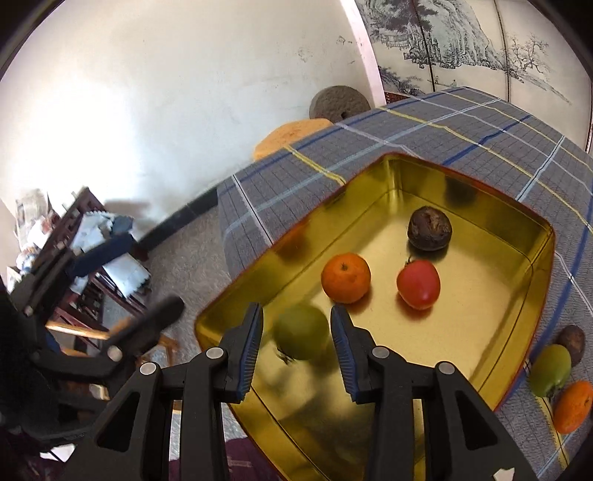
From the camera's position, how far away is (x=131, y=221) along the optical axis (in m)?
1.121

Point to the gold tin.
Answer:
(482,207)

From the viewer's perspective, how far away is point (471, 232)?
6.12 inches

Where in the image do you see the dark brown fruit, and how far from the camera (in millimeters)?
(430, 228), 151 millimeters

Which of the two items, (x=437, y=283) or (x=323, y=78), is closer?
(x=437, y=283)

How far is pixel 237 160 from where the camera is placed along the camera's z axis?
57.69 inches

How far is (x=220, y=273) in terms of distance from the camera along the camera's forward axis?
3.847 ft

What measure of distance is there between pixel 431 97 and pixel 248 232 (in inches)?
19.68

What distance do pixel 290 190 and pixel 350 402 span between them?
0.244m

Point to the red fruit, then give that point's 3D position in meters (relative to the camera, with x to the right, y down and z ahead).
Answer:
(419, 283), at (0.080, 0.021, 0.130)

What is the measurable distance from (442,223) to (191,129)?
1527 mm

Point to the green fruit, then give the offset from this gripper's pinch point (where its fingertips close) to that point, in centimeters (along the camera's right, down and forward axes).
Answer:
[302, 337], offset (0.4, 1.8, 0.8)

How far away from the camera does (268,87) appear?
3.883ft

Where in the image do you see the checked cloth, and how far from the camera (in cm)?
(463, 126), 25.6 cm

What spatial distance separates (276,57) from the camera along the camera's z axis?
1.048 m

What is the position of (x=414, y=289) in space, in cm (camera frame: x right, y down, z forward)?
(7.7, 2.5, 13.0)

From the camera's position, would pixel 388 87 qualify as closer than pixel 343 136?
No

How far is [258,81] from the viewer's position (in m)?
1.134

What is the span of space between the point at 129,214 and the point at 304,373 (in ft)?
6.031

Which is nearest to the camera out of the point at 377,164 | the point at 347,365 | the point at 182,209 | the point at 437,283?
the point at 347,365

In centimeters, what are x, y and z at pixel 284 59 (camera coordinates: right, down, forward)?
(-6.5, -121.9, 106.8)

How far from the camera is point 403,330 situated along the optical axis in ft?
0.453
